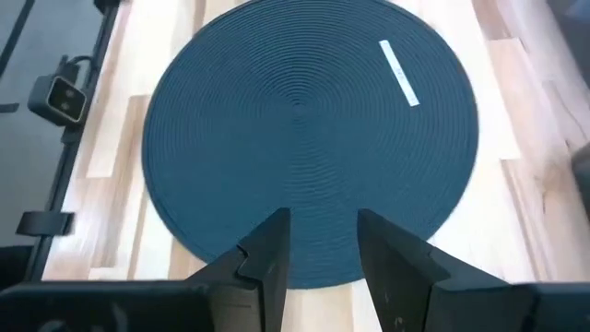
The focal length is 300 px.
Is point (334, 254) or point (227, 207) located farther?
point (227, 207)

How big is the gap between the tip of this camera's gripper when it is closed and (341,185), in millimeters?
196

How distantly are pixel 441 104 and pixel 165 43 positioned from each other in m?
0.362

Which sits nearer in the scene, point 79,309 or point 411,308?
point 79,309

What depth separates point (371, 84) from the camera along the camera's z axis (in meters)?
0.342

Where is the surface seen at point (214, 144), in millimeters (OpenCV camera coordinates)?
(-91, -27, 338)

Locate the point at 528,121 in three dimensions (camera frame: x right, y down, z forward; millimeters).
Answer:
(239, -48, 304)

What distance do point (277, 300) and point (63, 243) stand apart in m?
0.347

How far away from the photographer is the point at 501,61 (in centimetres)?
33.4

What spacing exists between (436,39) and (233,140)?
0.267m

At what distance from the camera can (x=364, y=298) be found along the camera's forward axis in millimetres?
263

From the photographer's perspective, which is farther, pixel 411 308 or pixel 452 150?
pixel 452 150

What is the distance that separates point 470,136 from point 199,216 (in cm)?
29.0

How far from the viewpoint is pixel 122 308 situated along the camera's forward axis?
3.6 centimetres

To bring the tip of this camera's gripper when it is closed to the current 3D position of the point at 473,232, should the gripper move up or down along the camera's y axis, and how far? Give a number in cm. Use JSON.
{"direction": "down", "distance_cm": 4.0}

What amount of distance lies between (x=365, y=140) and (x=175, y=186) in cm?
21.0

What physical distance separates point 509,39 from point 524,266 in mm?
255

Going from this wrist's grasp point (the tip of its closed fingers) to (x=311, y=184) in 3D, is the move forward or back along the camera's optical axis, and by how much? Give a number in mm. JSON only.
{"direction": "forward", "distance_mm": 197}

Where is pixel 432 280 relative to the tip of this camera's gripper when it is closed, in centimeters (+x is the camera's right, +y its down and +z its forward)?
(1.6, 0.4, -5.0)

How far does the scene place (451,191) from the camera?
287 millimetres

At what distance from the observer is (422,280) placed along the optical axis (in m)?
0.061

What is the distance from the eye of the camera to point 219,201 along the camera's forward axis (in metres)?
0.312

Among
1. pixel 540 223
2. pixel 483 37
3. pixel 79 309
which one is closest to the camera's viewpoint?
pixel 79 309

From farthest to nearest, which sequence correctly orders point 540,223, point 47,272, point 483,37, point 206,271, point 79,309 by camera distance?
point 483,37
point 47,272
point 540,223
point 206,271
point 79,309

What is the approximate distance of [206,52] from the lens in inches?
15.42

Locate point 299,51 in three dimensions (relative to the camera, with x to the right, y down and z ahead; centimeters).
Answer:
(0.4, -14.5, 37.2)

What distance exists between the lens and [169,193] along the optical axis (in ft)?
1.061
